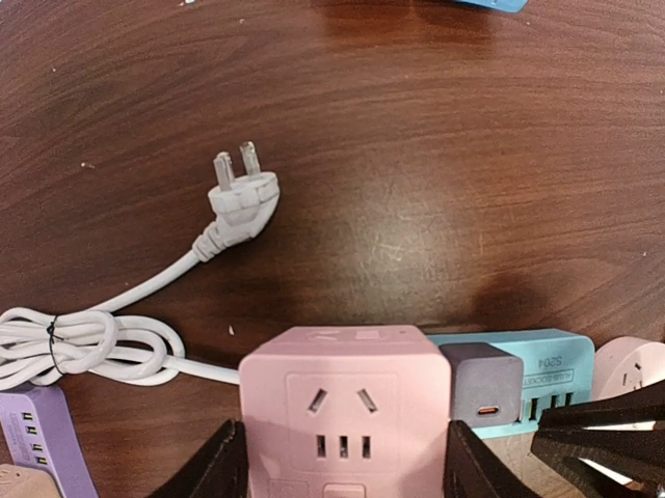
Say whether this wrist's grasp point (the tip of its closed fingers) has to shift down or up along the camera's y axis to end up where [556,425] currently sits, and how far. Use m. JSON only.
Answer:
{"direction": "down", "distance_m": 0.023}

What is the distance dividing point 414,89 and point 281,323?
15.6cm

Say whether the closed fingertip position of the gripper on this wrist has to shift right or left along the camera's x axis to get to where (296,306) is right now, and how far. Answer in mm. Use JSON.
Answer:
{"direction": "left", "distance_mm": 25}

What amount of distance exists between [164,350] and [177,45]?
0.199m

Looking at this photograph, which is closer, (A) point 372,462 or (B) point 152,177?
(A) point 372,462

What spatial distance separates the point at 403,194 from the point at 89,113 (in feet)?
0.725

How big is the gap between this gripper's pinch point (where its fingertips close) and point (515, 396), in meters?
0.069

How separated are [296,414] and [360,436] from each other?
18 mm

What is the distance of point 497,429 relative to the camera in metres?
0.143

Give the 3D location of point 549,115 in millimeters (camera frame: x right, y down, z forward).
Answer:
(139, -96, 193)

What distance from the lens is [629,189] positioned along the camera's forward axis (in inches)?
7.52

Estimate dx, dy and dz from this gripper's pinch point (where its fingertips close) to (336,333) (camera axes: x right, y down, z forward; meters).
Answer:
(-0.003, -0.025, 0.036)

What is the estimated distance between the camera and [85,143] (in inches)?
7.33

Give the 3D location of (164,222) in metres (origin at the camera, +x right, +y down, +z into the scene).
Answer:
(-0.102, -0.021, 0.184)

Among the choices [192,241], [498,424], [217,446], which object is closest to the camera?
[217,446]

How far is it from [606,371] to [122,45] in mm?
393

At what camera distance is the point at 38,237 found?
0.182 metres

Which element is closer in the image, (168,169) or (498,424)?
(498,424)

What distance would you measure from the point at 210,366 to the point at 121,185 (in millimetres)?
124

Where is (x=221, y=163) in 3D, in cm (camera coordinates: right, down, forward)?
(-6.5, -5.2, 17.8)

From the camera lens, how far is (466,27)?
0.196 meters

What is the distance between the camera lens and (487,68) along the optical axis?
0.194 m

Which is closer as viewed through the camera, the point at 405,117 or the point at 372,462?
the point at 372,462

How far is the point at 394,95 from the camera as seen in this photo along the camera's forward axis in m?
0.191

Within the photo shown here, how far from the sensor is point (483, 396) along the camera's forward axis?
115 millimetres

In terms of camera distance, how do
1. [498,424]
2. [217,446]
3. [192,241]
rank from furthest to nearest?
1. [192,241]
2. [498,424]
3. [217,446]

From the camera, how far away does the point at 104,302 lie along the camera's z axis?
17.5 centimetres
